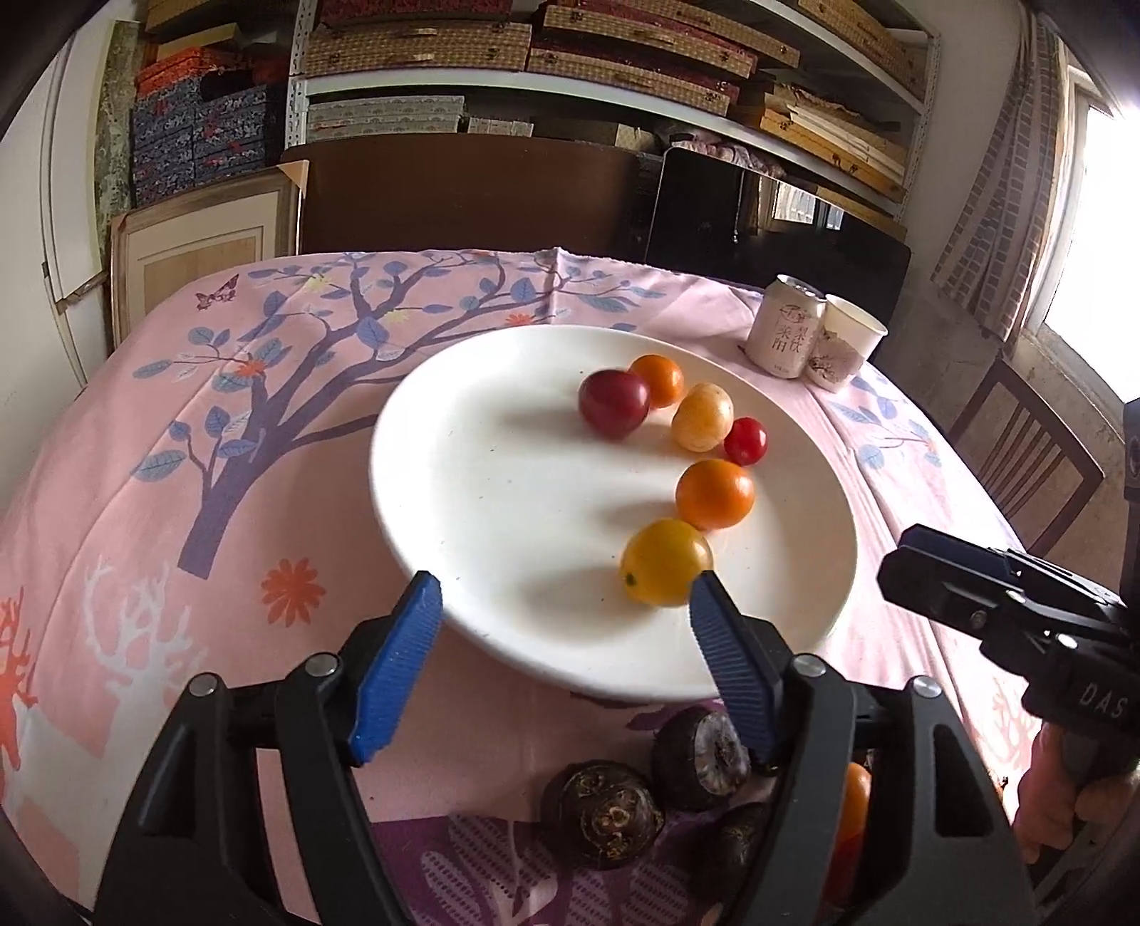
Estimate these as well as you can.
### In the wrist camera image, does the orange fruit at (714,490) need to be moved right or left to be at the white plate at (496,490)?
left

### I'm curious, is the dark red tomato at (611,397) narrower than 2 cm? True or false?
false

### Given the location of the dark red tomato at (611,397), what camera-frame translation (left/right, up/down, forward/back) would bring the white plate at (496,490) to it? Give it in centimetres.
right: 5.9 cm / up: 5.0 cm / forward: 2.2 cm

